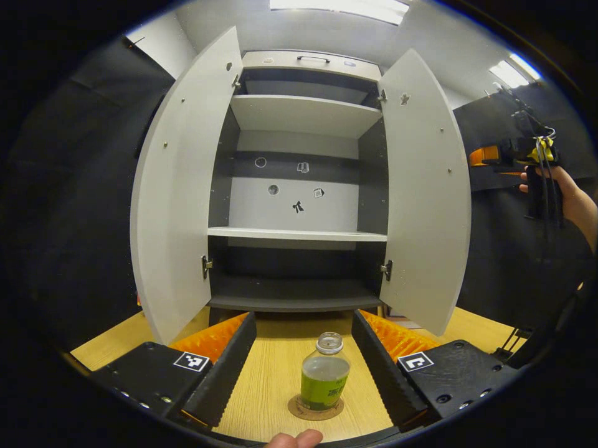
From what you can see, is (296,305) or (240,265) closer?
(296,305)

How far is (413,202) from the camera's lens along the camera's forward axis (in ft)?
1.21

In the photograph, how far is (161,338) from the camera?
17.9 centimetres

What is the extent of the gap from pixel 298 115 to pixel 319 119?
76mm

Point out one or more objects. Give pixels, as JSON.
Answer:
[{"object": "round brown coaster", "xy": [316, 415]}, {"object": "clear bottle", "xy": [324, 376]}]

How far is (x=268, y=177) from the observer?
68.6 cm

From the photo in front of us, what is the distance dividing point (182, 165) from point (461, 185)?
0.44 meters

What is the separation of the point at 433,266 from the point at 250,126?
2.417ft

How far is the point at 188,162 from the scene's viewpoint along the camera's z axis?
28.4 cm

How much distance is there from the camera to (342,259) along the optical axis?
0.71 meters

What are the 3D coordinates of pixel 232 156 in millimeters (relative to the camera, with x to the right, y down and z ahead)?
(-230, -262, 619)

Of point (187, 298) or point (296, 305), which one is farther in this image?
point (296, 305)

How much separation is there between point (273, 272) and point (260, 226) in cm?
19.2

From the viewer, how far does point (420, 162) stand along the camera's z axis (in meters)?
0.34

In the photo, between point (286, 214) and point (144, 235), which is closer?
point (144, 235)

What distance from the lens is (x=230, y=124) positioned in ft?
1.71

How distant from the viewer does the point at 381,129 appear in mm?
505

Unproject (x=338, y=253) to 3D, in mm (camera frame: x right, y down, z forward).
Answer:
(142, 121, 701)
